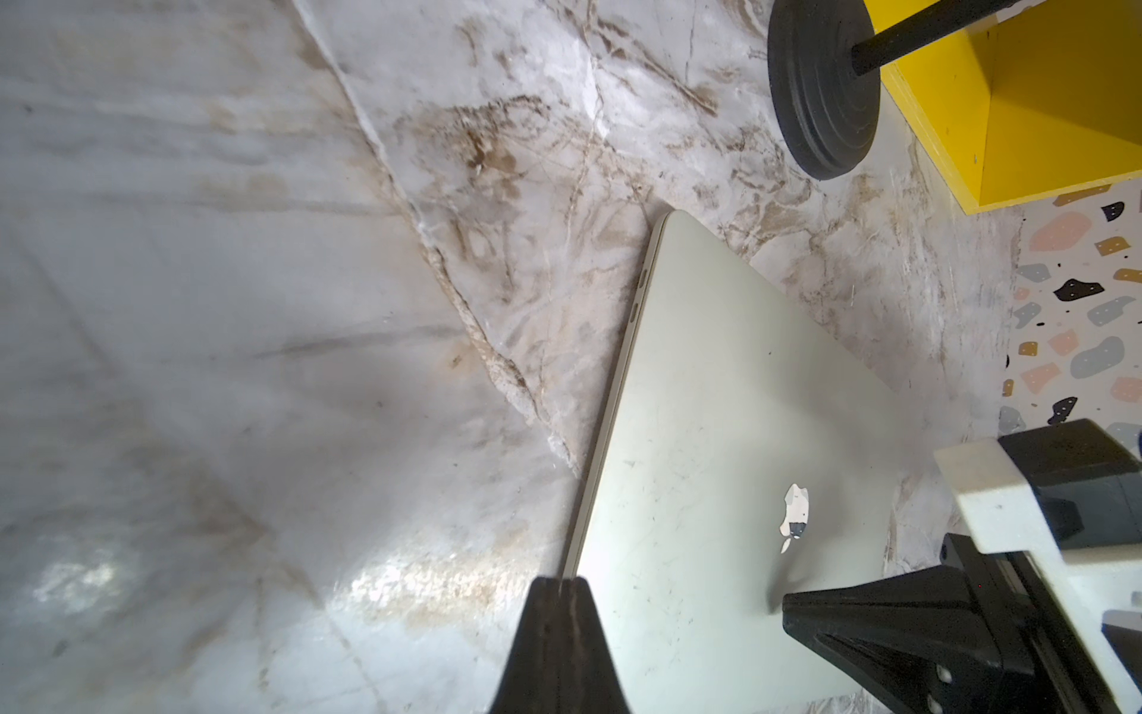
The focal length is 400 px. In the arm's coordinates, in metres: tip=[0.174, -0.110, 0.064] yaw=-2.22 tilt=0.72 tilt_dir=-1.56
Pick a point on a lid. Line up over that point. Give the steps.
Lid: at (711, 432)
Going straight down, the gripper lands at: (474, 517)
Error right in the image ~ 0.117 m
Error up in the image ~ 0.017 m
Image right, in the arm's axes = (cos(yaw), sin(yaw)) = (cos(-2.22), sin(-2.22)) = (-0.605, -0.797)
Image up, in the arm's axes = (-sin(yaw), cos(yaw)) = (0.797, -0.605)
Move = error right * image right + error up * image up = 0.117 * (-0.605, -0.797) + 0.017 * (0.797, -0.605) = (-0.057, -0.104) m
Goal = tip + move = (0.174, -0.110) + (-0.057, -0.104) = (0.117, -0.214) m
Distance to move = sqrt((-0.057)**2 + (-0.104)**2) = 0.119 m
Lined up before moving (within 0.02 m)? 0.119 >= 0.02, so no
